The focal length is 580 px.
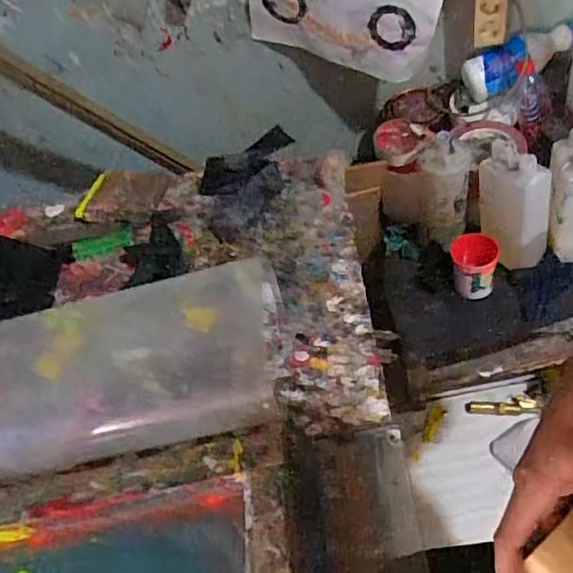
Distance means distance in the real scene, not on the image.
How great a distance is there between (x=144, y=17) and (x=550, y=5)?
2.143ft

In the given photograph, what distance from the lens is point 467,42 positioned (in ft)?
3.202

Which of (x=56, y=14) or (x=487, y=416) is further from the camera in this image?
(x=487, y=416)

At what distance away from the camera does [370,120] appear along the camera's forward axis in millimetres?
1073

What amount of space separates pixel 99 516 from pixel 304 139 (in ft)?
2.617

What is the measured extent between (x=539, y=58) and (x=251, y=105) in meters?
0.516

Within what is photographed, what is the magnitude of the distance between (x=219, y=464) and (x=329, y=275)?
0.231m

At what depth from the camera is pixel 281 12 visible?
0.870 meters

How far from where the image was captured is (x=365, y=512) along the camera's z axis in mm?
497

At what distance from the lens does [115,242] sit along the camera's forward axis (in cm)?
72.0

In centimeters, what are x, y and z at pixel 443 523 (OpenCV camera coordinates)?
(28.3, 42.2, 103.0)

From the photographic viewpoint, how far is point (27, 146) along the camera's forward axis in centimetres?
106.2

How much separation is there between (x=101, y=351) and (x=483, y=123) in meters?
0.671

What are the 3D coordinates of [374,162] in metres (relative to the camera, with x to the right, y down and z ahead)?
(0.133, -0.186, 0.851)

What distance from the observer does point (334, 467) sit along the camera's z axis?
0.514 m

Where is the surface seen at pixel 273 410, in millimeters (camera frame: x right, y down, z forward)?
(-8, 101, 494)

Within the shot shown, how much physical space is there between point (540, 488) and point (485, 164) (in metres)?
0.542

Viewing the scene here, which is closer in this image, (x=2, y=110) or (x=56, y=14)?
(x=56, y=14)

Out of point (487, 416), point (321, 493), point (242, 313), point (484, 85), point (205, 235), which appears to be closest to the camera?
point (321, 493)

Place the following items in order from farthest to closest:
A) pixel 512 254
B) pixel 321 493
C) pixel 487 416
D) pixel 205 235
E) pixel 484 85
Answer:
pixel 487 416
pixel 484 85
pixel 512 254
pixel 205 235
pixel 321 493

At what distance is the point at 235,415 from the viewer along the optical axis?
0.504 m

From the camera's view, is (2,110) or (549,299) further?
(2,110)

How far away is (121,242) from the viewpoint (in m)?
0.718
